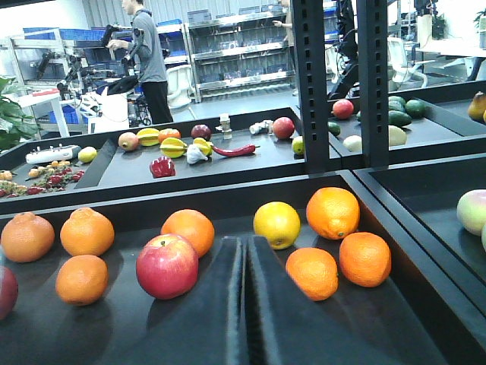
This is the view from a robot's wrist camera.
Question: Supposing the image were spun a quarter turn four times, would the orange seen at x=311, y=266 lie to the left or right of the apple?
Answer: right

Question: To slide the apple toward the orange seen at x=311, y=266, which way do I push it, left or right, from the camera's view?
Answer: right

